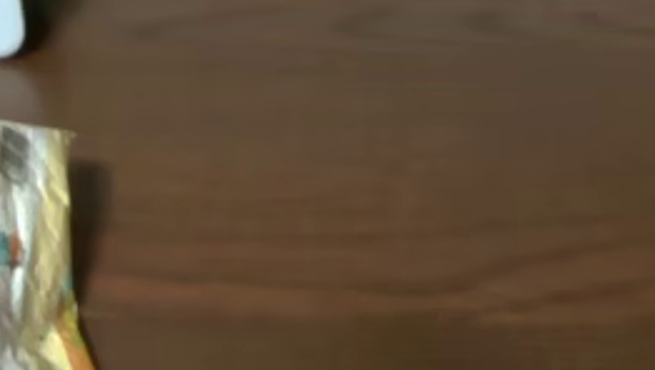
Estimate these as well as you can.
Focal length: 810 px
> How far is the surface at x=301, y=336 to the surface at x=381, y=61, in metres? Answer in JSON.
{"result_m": 0.224}
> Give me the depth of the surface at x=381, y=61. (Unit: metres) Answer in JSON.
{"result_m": 0.498}
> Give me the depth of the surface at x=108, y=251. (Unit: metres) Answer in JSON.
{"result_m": 0.362}
